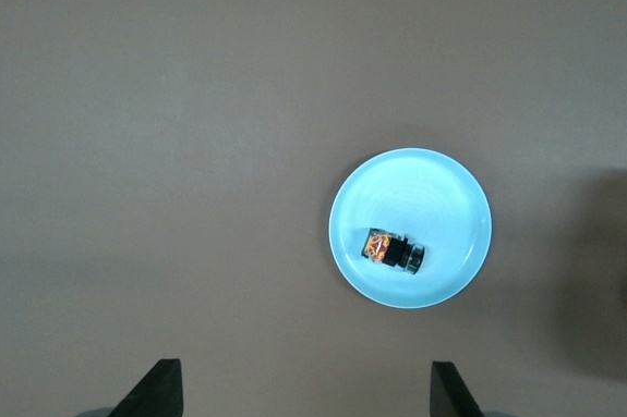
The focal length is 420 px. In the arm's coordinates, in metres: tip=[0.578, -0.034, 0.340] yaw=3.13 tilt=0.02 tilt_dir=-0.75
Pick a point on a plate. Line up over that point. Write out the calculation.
Plate: at (411, 193)
Where the gripper would land: (329, 255)
Error right in the picture ≈ 0.097 m
Error up in the picture ≈ 0.073 m
Picture right, in the arm's axes = (cos(yaw), sin(yaw)) = (cos(3.13), sin(3.13)) = (-1.000, 0.012)
Picture up, in the arm's axes = (-sin(yaw), cos(yaw)) = (-0.012, -1.000)
Move = error right * picture right + error up * picture up = 0.097 * (-1.000, 0.012) + 0.073 * (-0.012, -1.000) = (-0.098, -0.072) m
New position = tip + move = (0.578, -0.034) + (-0.098, -0.072) = (0.480, -0.106) m
Distance to move = sqrt((-0.098)^2 + (-0.072)^2) = 0.122 m
Already lined up (within 0.02 m)? 0.122 >= 0.02, so no
